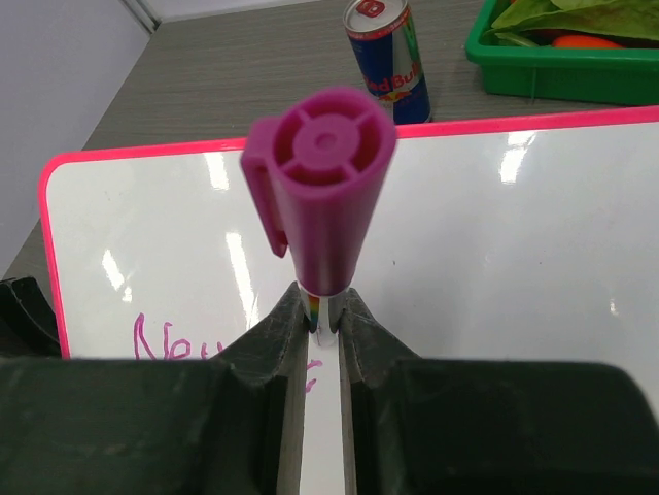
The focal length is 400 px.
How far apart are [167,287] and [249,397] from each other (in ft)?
0.630

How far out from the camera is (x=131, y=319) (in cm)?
22.9

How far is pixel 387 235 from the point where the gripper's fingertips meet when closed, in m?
0.047

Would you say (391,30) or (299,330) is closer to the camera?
(299,330)

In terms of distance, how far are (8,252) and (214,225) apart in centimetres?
56.3

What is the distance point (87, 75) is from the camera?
0.669 metres

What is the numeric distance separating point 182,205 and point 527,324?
172 millimetres

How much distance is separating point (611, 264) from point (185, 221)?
192mm

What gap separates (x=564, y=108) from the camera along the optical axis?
0.356 meters

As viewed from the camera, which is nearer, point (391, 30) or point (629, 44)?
point (391, 30)

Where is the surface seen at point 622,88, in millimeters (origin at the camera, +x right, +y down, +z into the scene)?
(233, -127, 319)

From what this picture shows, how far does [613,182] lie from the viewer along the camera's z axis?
150mm

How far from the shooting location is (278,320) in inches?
4.14

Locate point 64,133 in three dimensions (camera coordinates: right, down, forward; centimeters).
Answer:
(-43.3, -18.4, 64.8)

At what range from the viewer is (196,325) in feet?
0.711

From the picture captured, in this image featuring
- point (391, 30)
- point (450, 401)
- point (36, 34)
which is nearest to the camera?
point (450, 401)

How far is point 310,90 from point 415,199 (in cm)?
36.7

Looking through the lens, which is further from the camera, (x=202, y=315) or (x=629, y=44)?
(x=629, y=44)

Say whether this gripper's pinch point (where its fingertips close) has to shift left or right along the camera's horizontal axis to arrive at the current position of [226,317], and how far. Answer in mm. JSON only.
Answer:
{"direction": "left", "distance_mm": 52}

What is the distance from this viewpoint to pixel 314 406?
0.654 ft

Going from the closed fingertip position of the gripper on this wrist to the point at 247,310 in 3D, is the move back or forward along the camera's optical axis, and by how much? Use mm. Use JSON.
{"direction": "forward", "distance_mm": 57}

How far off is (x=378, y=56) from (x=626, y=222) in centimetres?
22.9

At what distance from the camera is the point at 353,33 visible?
0.308 metres

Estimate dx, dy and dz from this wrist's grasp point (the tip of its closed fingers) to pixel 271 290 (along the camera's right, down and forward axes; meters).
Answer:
(-0.027, 0.003, 0.051)

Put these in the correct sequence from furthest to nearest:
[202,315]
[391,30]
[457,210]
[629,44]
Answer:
[629,44]
[391,30]
[202,315]
[457,210]

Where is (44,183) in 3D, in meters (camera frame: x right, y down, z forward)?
(-0.164, -0.037, 0.229)

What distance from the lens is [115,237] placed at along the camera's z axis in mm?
223
